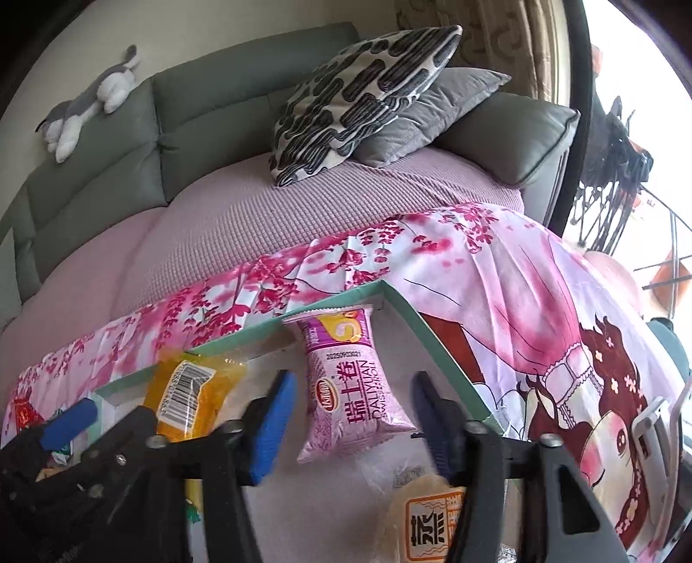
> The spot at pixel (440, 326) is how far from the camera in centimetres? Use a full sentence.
The spot at pixel (440, 326) has a depth from the camera of 20 cm.
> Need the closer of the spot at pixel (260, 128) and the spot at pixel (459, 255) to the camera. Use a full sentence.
Between the spot at pixel (260, 128) and the spot at pixel (459, 255), the one that comes first in depth is the spot at pixel (459, 255).
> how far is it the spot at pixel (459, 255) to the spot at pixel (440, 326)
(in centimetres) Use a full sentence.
distance from the spot at pixel (459, 255) to the spot at pixel (440, 326) is roughly 10 cm
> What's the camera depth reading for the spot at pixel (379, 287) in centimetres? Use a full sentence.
In camera coordinates, the spot at pixel (379, 287) has a depth of 20 cm.
